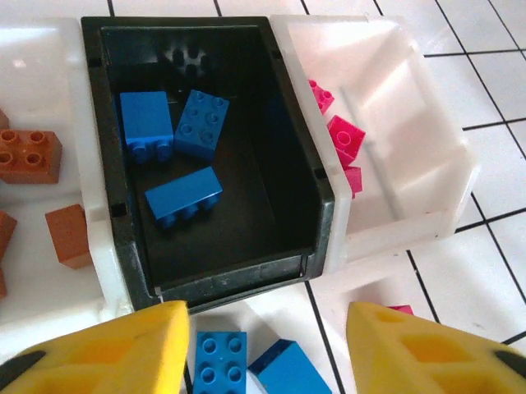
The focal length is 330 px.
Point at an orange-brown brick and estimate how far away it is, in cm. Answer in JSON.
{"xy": [66, 222], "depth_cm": 19.1}
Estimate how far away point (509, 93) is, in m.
0.394
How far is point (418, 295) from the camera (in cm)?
26.9
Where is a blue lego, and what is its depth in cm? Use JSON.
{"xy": [177, 197], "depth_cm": 21.2}
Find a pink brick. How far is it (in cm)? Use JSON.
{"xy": [324, 98], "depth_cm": 28.3}
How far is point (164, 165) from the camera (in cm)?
24.9
